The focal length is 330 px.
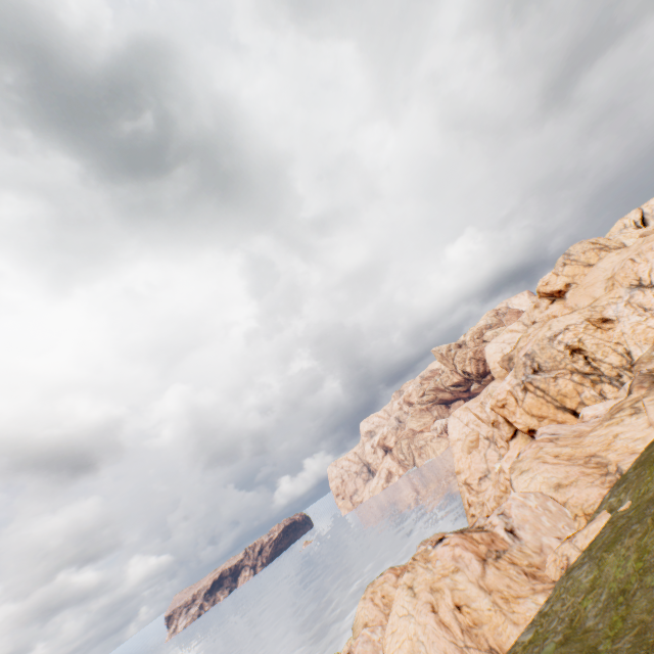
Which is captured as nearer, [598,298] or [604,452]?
[604,452]

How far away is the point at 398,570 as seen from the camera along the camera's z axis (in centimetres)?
4612

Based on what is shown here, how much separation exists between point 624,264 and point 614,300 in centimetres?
557

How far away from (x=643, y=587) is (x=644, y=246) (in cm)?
5308

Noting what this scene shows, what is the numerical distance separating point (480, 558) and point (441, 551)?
2727 mm

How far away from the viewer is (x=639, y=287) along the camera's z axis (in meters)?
47.6

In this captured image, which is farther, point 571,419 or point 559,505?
point 571,419

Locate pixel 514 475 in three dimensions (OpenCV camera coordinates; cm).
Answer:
(1903, 1509, 3319)

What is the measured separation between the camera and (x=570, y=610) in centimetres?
1605

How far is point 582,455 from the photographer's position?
98.4ft

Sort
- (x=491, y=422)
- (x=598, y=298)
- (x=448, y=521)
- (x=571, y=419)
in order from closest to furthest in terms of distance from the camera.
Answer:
1. (x=571, y=419)
2. (x=598, y=298)
3. (x=491, y=422)
4. (x=448, y=521)

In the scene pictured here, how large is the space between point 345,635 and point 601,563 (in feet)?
207

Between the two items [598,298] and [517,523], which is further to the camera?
[598,298]

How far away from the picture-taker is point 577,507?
85.7 ft

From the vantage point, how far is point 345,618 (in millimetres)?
66250

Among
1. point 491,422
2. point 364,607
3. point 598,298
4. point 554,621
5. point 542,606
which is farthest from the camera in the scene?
point 491,422

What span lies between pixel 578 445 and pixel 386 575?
1232 inches

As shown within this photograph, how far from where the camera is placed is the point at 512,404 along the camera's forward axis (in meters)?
56.9

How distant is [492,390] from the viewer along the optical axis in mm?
70750

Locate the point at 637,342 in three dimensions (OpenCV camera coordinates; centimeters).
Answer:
(4289, 219, 4522)

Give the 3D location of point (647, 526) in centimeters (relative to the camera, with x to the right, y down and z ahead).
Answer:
(1522, 949, 1553)

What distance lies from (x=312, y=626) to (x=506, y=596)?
74.5 metres

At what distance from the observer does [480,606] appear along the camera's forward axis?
1997 centimetres
